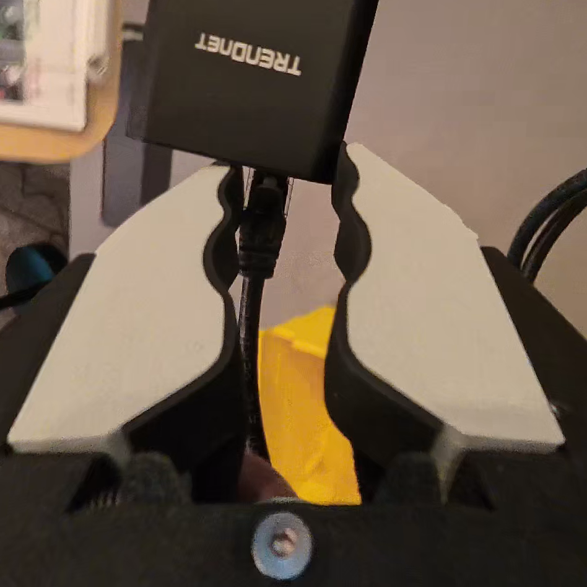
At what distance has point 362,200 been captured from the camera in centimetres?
10.4

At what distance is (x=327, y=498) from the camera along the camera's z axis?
56.2 centimetres

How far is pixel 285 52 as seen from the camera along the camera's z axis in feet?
0.353

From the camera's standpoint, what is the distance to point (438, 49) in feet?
1.197

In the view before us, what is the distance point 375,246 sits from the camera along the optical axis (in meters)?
0.093

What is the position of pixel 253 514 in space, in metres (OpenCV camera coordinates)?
(-0.004, 0.022, 0.057)

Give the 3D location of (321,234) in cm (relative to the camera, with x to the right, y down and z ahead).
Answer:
(2.8, -6.3, 47.8)

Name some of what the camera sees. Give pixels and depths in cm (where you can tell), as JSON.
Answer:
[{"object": "black switch", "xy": [254, 55], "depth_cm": 10.8}, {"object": "black cord", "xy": [251, 313]}]

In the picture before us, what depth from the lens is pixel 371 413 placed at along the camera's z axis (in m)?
0.073

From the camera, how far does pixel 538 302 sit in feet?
0.275

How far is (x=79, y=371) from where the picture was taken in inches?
2.88
